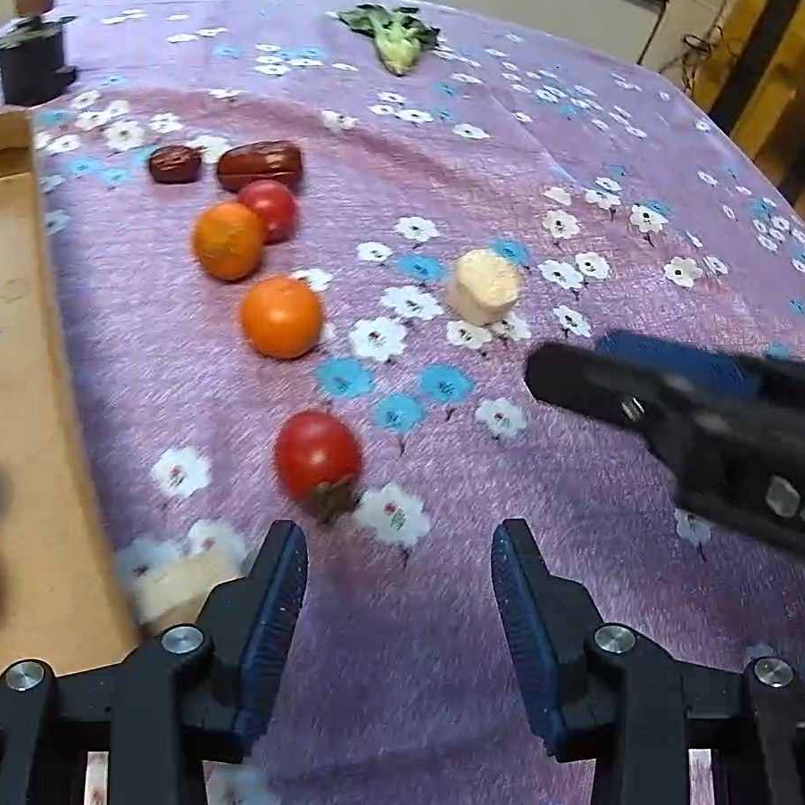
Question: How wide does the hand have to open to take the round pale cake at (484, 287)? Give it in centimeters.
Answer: My estimate is 3.1cm.

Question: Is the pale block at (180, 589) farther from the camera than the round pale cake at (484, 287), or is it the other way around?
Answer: The round pale cake is more distant.

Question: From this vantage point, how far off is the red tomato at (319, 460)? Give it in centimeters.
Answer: Approximately 16.2cm.

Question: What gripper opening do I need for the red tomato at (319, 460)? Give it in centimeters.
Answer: 2.7cm, roughly.

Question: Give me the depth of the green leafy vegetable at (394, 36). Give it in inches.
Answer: The depth is 17.1in.

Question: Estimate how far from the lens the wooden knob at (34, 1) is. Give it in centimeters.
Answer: 24.9cm or so.

